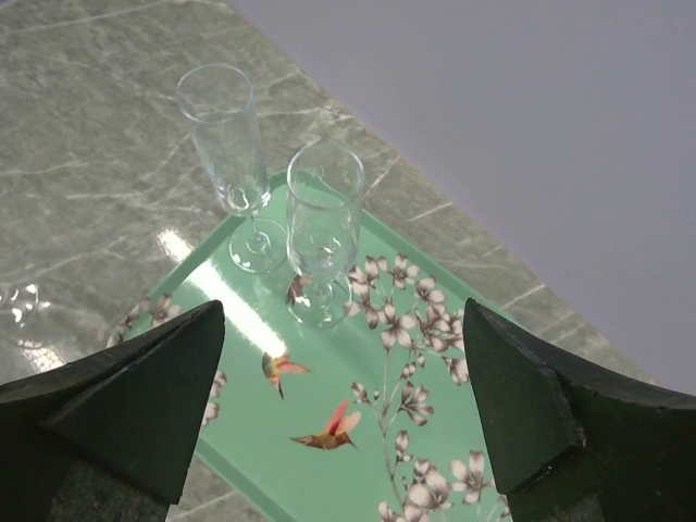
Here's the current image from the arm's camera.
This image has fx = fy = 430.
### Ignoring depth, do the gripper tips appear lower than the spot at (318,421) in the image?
no

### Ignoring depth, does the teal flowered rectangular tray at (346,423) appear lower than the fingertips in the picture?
yes

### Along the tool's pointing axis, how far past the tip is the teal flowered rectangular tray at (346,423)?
7 centimetres

